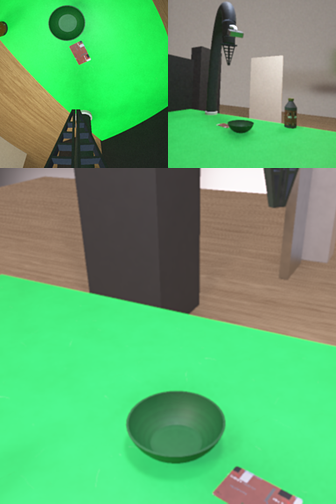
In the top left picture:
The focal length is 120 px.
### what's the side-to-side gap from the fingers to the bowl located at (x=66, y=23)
left by 3.2 cm

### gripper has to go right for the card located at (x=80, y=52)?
yes

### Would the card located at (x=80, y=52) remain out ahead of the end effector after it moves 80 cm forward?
no

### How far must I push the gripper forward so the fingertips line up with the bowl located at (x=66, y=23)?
31.6 cm

